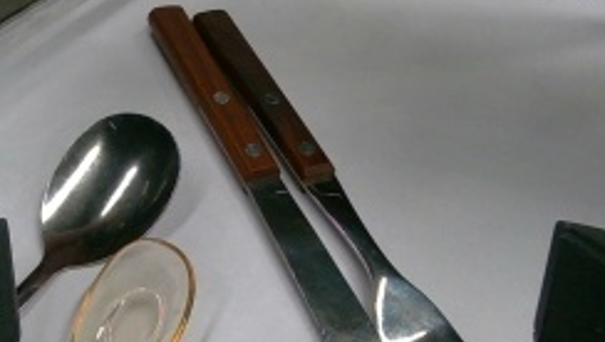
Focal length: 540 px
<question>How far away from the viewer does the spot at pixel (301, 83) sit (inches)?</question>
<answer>9.0 in</answer>
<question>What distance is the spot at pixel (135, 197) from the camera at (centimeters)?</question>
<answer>15.3 cm</answer>
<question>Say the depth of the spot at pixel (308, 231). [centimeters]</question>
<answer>16.9 cm</answer>
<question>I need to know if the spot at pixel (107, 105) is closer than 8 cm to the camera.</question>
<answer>no</answer>
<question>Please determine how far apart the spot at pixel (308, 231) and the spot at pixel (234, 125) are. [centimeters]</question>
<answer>4.7 cm</answer>
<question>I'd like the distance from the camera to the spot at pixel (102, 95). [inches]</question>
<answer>7.8 in</answer>
